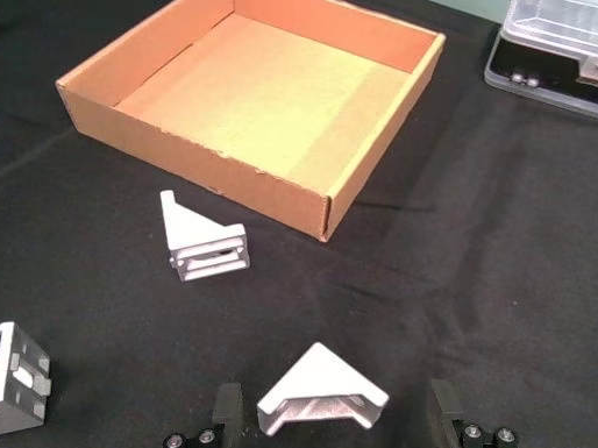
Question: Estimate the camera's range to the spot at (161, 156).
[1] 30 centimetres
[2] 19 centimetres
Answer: [1]

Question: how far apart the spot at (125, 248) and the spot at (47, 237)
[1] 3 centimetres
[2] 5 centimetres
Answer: [2]

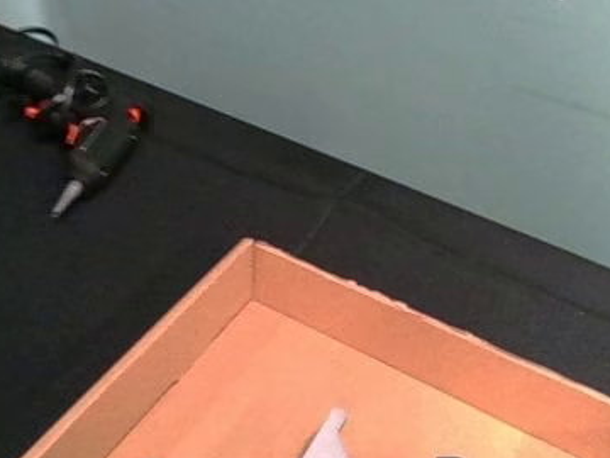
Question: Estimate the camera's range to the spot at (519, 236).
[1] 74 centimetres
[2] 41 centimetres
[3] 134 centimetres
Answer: [2]

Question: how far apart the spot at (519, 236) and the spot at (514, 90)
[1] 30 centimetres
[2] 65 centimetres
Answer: [1]

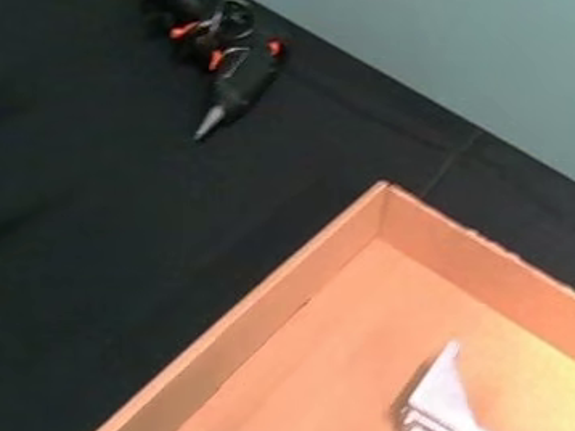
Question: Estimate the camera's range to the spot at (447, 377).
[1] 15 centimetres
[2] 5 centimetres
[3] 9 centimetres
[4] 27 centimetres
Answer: [4]

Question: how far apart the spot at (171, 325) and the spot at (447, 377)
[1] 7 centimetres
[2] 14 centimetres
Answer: [2]

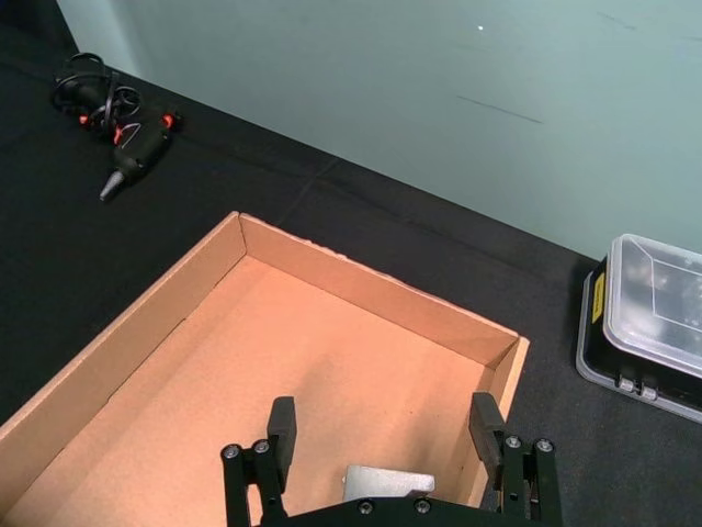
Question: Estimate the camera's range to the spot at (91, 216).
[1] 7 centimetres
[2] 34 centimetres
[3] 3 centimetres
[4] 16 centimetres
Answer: [2]

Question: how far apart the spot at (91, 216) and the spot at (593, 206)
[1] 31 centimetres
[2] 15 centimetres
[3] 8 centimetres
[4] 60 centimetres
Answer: [4]

